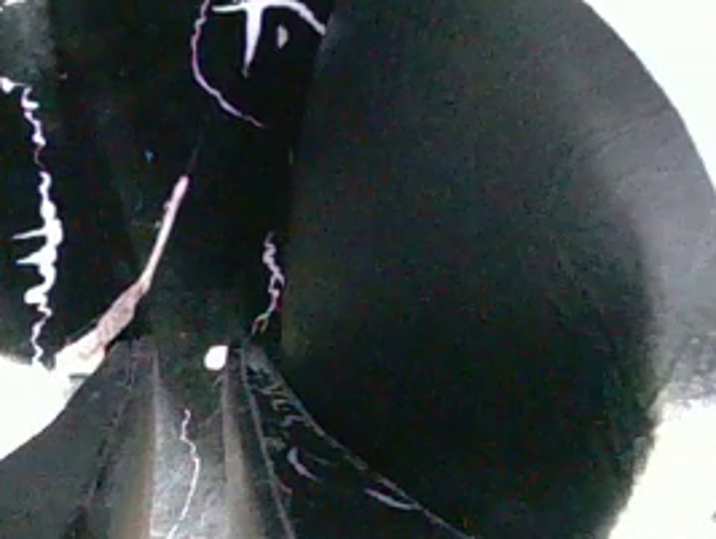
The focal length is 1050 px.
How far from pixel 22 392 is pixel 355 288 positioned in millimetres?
52

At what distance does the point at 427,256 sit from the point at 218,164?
4.2 centimetres

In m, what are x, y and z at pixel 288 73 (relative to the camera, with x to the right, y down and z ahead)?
(-0.009, -0.025, 0.131)

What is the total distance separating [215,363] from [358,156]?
2.38 inches

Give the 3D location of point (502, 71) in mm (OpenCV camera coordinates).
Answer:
(12, -17, 92)

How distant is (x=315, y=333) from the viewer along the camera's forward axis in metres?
0.13

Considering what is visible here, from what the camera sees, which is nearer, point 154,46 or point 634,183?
point 634,183

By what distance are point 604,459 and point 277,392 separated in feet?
0.14

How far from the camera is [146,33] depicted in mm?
113

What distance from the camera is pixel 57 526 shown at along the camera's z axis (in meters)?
0.08

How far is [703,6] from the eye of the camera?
4.81 inches

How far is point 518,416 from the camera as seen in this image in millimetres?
94

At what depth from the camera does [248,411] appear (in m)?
0.11

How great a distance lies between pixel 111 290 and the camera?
5.37 inches

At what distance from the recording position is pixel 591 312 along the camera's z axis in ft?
0.28

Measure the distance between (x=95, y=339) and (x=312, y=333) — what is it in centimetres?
3.1

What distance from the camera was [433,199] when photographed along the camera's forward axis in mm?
101

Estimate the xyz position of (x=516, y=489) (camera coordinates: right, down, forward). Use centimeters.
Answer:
(1.4, 1.9, 9.6)

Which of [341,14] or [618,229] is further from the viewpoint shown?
[341,14]

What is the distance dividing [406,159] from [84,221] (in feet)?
0.14
